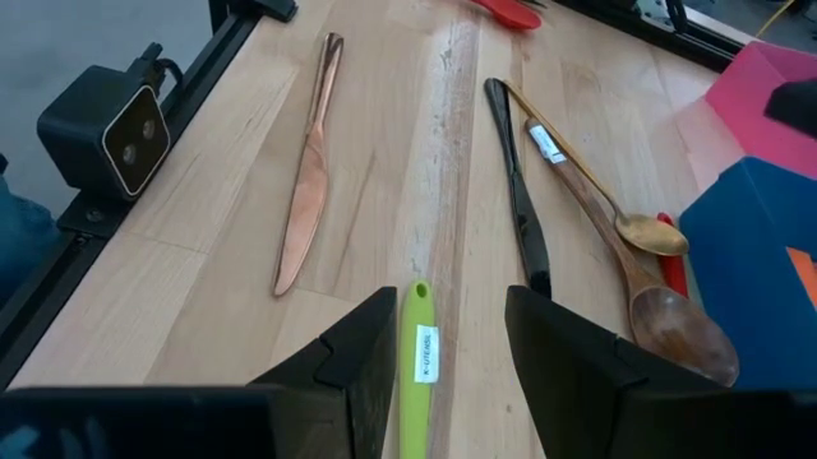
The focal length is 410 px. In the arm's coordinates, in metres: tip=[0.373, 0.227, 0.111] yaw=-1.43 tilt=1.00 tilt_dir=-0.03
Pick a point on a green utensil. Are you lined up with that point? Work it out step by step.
Green utensil: pixel (419, 370)
Going straight down, the gripper lands at: (372, 402)
Gap right in the picture ≈ 0.020 m
Gap up in the picture ≈ 0.013 m
Picture right, in the arm's axes = (cos(yaw), sin(yaw)) = (cos(-1.43), sin(-1.43)) = (0.140, -0.990)
Picture up, in the arm's axes = (-sin(yaw), cos(yaw)) = (0.990, 0.140)
Move = gap right × picture right + gap up × picture up = 0.020 × (0.140, -0.990) + 0.013 × (0.990, 0.140) = (0.016, -0.018) m
Goal = tip + move = (0.373, 0.227) + (0.016, -0.018) = (0.389, 0.209) m
Distance to move = √(0.016² + (-0.018)²) = 0.024 m
Lined up (within 0.02 m)? 0.024 ≥ 0.02, so no
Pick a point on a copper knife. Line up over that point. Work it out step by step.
Copper knife: pixel (307, 166)
Going straight down, the gripper lands at: (372, 402)
Gap right in the picture ≈ -0.051 m
Gap up in the picture ≈ 0.136 m
Picture right, in the arm's axes = (cos(yaw), sin(yaw)) = (cos(-1.43), sin(-1.43)) = (0.140, -0.990)
Picture up, in the arm's axes = (-sin(yaw), cos(yaw)) = (0.990, 0.140)
Move = gap right × picture right + gap up × picture up = -0.051 × (0.140, -0.990) + 0.136 × (0.990, 0.140) = (0.128, 0.070) m
Goal = tip + move = (0.373, 0.227) + (0.128, 0.070) = (0.501, 0.297) m
Distance to move = √(0.128² + 0.070²) = 0.146 m
Lined up already (within 0.02 m)? 0.146 ≥ 0.02, so no
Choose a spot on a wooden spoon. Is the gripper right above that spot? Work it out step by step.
Wooden spoon: pixel (664, 313)
Going straight down, the gripper lands at: (372, 402)
Gap right in the picture ≈ 0.183 m
Gap up in the picture ≈ 0.062 m
Picture right, in the arm's axes = (cos(yaw), sin(yaw)) = (cos(-1.43), sin(-1.43)) = (0.140, -0.990)
Picture up, in the arm's axes = (-sin(yaw), cos(yaw)) = (0.990, 0.140)
Move = gap right × picture right + gap up × picture up = 0.183 × (0.140, -0.990) + 0.062 × (0.990, 0.140) = (0.087, -0.172) m
Goal = tip + move = (0.373, 0.227) + (0.087, -0.172) = (0.460, 0.055) m
Distance to move = √(0.087² + (-0.172)²) = 0.193 m
Lined up (within 0.02 m)? 0.193 ≥ 0.02, so no
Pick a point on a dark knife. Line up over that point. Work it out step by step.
Dark knife: pixel (517, 190)
Going straight down, the gripper lands at: (372, 402)
Gap right in the picture ≈ 0.099 m
Gap up in the picture ≈ 0.154 m
Picture right, in the arm's axes = (cos(yaw), sin(yaw)) = (cos(-1.43), sin(-1.43)) = (0.140, -0.990)
Picture up, in the arm's axes = (-sin(yaw), cos(yaw)) = (0.990, 0.140)
Move = gap right × picture right + gap up × picture up = 0.099 × (0.140, -0.990) + 0.154 × (0.990, 0.140) = (0.166, -0.076) m
Goal = tip + move = (0.373, 0.227) + (0.166, -0.076) = (0.539, 0.151) m
Distance to move = √(0.166² + (-0.076)²) = 0.183 m
Lined up already (within 0.02 m)? 0.183 ≥ 0.02, so no
